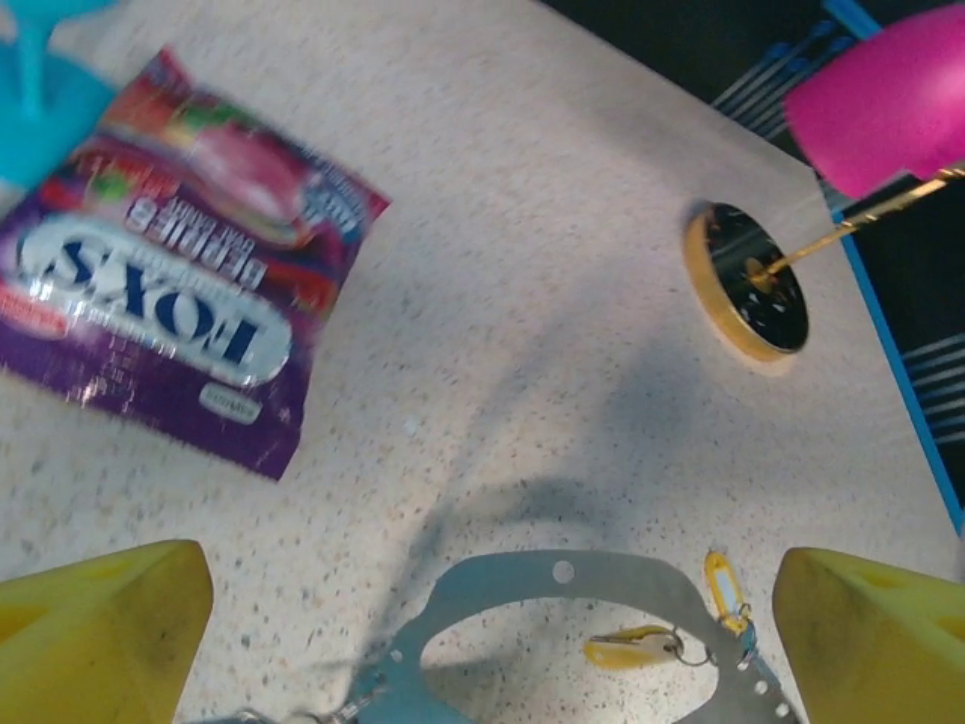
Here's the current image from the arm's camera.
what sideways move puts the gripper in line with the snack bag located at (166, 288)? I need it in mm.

125 mm left.

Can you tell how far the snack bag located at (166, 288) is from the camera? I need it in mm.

223 mm.

